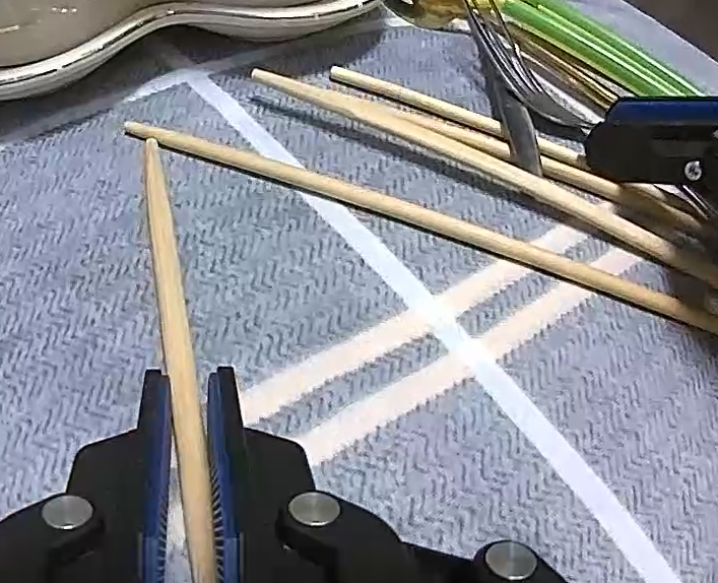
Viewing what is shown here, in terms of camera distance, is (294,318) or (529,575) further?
(294,318)

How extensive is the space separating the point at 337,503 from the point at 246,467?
17 mm

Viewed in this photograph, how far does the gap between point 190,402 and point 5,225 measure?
2.98 inches

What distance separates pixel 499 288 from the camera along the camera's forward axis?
0.159m

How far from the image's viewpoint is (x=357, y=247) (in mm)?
161

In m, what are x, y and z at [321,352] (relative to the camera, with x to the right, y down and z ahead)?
(-0.008, 0.014, 0.141)

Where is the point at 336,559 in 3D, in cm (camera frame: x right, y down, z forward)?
(-0.1, 3.4, 7.5)

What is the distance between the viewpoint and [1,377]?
123mm

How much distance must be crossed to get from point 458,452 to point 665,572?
0.193 feet

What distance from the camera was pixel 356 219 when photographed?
0.166m

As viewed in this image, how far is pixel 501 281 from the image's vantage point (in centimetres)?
16.0

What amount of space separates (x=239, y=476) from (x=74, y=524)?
0.027 meters

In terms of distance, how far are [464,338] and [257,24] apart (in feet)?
0.375

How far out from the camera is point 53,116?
6.92 inches

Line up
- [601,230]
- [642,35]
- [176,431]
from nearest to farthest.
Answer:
[176,431], [601,230], [642,35]

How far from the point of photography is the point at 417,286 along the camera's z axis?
156 mm

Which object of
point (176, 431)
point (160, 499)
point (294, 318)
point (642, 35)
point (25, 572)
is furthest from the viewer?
point (642, 35)

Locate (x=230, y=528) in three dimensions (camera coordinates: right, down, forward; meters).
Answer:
(-0.016, 0.033, 0.082)

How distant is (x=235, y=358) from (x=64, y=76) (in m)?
0.099

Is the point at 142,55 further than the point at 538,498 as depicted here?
Yes

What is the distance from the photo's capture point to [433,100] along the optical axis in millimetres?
197

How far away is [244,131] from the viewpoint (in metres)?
0.182
